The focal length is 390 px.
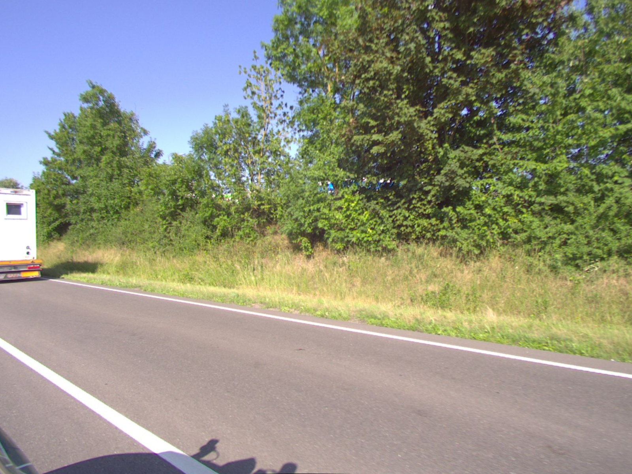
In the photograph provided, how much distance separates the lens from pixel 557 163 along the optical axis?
914cm

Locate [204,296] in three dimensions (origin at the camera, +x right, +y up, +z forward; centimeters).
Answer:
(-307, -159, 1075)

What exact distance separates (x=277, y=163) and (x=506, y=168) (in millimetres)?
8494

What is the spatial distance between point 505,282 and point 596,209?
232 cm

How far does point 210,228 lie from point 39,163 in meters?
18.6

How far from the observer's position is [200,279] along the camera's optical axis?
13.7 metres

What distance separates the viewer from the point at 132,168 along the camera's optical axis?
963 inches

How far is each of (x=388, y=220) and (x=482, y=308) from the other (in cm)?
412

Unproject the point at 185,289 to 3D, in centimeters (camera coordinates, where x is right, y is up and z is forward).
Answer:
(-404, -157, 1205)

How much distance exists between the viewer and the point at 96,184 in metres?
23.9

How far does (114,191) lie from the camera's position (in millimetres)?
22082

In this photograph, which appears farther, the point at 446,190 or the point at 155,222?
the point at 155,222

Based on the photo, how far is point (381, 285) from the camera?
10.1m

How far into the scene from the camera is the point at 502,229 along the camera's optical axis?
9524 mm

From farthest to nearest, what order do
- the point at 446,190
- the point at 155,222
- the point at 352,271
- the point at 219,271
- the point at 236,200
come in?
1. the point at 155,222
2. the point at 236,200
3. the point at 219,271
4. the point at 352,271
5. the point at 446,190

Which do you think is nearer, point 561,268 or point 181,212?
point 561,268

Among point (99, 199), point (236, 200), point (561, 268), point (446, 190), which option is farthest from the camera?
point (99, 199)

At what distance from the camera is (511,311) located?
26.0 feet

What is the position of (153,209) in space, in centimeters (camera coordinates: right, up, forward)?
(-869, 143, 2073)

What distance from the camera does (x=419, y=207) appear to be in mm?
11121

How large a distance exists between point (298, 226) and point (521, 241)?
6.77 metres

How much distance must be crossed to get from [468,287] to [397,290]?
1616 millimetres

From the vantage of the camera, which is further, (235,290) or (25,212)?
(25,212)
